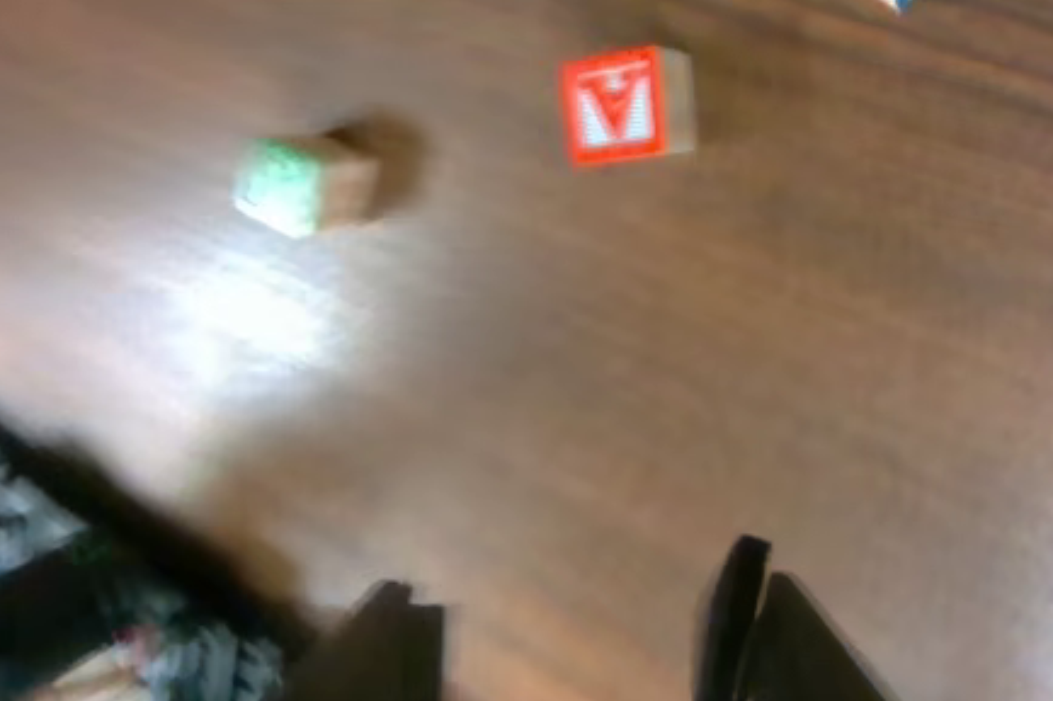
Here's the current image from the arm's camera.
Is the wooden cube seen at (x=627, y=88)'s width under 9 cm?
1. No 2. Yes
2

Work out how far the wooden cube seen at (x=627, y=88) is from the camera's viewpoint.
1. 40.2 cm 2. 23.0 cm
2

